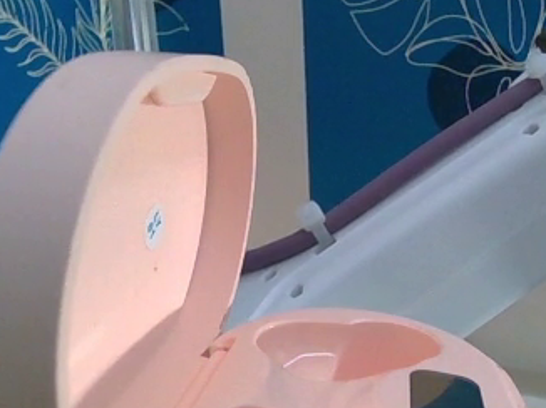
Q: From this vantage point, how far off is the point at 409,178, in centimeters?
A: Seen from the camera, the point at 409,178 lies at a depth of 22.4 centimeters.
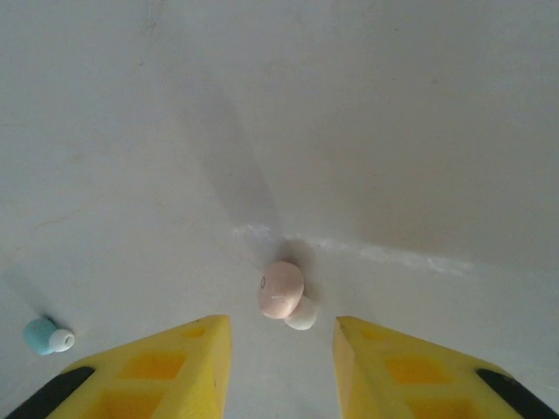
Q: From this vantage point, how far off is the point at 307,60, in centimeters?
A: Seen from the camera, the point at 307,60 lies at a depth of 9.0 centimeters.
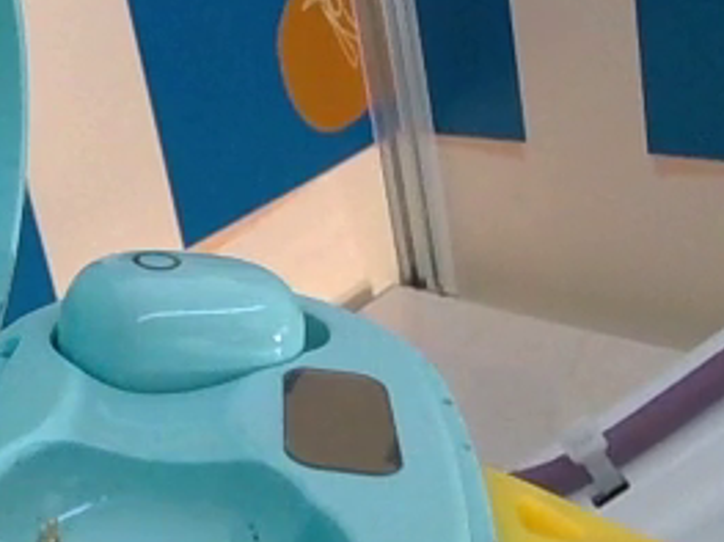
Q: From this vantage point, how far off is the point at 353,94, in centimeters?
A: Seen from the camera, the point at 353,94 lies at a depth of 100.9 centimeters.
